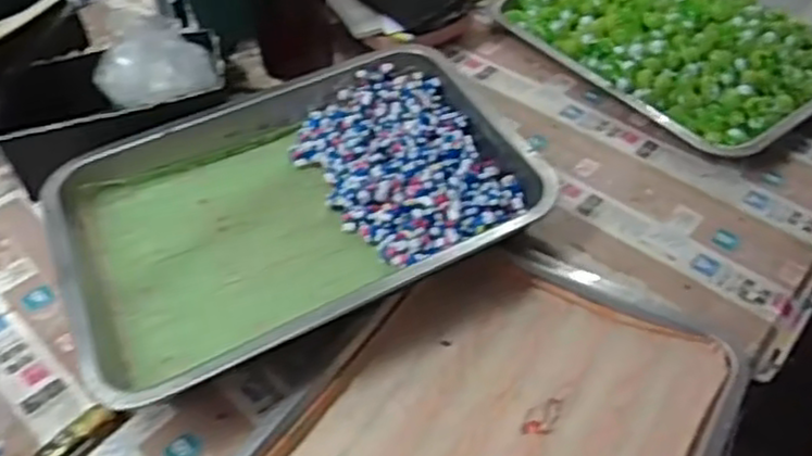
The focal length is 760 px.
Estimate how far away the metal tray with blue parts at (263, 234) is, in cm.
62.8
